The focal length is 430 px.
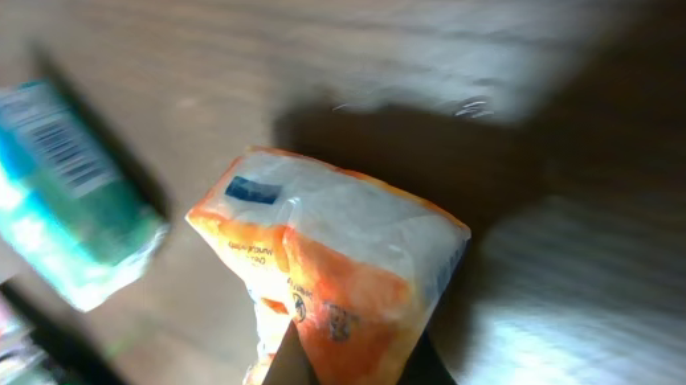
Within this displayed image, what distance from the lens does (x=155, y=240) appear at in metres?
0.154

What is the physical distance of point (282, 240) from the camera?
0.074m

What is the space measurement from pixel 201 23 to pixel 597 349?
0.104 m

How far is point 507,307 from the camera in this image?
0.283 ft

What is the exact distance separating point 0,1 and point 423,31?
0.527 ft

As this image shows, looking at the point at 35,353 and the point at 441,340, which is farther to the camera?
the point at 35,353

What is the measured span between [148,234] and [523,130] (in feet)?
0.424

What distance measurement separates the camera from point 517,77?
6.3 cm

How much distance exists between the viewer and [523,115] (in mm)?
65

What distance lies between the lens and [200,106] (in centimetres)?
11.1

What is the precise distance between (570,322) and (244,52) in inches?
3.31

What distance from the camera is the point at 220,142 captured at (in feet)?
0.373

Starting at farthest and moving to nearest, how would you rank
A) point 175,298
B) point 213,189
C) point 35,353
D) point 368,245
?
1. point 35,353
2. point 175,298
3. point 213,189
4. point 368,245

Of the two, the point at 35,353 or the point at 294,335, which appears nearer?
the point at 294,335

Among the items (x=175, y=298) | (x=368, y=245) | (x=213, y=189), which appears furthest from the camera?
(x=175, y=298)

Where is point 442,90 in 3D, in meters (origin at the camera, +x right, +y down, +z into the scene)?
(0.016, -0.017, 0.070)

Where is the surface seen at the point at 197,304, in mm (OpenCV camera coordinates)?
(-62, 48, 185)

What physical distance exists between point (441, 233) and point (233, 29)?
60 mm

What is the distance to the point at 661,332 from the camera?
0.070 meters

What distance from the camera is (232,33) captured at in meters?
0.091

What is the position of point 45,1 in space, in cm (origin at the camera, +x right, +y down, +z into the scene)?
(-9.2, -5.9, 12.9)

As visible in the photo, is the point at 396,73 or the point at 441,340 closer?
the point at 396,73
